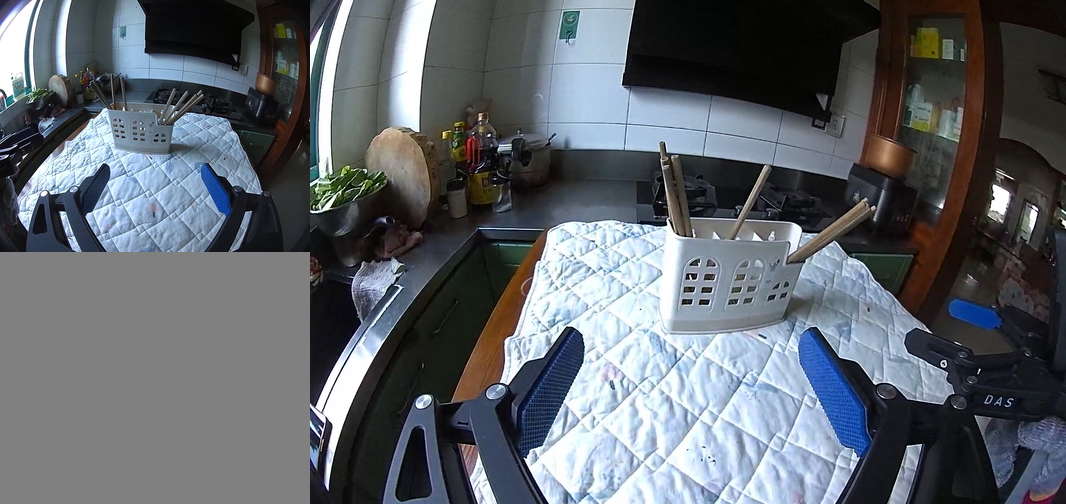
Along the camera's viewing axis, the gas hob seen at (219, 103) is 81.3 centimeters out.
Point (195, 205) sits 23.1 centimeters from the camera.
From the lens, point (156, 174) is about 31.0 centimeters away.
